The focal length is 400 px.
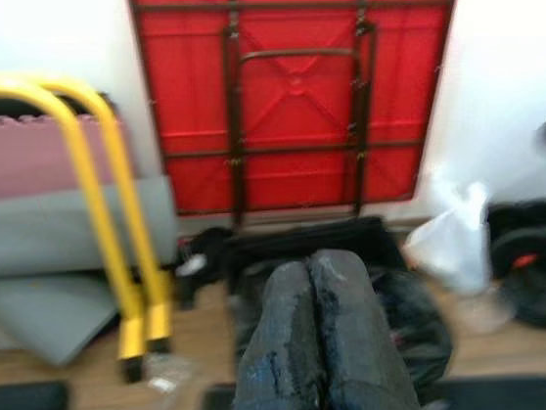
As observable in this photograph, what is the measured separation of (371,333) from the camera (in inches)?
2.65

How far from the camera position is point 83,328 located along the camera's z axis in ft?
3.514

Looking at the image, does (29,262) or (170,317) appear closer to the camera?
(29,262)

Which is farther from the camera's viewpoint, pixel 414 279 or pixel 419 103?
pixel 419 103

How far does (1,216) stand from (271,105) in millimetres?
773

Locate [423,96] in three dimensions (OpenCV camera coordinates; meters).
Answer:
(0.472, -0.340, 1.218)

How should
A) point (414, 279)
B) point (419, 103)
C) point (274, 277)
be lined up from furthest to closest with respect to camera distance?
point (419, 103) > point (414, 279) > point (274, 277)

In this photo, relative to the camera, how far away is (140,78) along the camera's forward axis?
117.3cm

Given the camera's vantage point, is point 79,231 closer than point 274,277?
No

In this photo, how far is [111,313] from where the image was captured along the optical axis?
1.140m

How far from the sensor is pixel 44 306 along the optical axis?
1.045m

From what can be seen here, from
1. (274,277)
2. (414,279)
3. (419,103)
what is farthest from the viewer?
(419,103)

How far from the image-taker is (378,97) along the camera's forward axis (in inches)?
47.53

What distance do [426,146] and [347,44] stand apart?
44.2 cm

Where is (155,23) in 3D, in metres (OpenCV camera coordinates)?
(-0.305, -0.472, 1.047)

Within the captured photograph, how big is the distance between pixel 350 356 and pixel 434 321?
3.183 feet

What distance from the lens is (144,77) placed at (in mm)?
1105

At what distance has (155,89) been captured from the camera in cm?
113.3

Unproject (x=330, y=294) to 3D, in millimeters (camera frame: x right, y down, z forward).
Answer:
(11, 17, 76)

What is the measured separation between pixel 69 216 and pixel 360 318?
1.126 m

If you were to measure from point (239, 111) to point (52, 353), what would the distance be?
2.644 feet

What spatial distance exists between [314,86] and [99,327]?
2.986ft

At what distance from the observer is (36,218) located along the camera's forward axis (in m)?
1.038
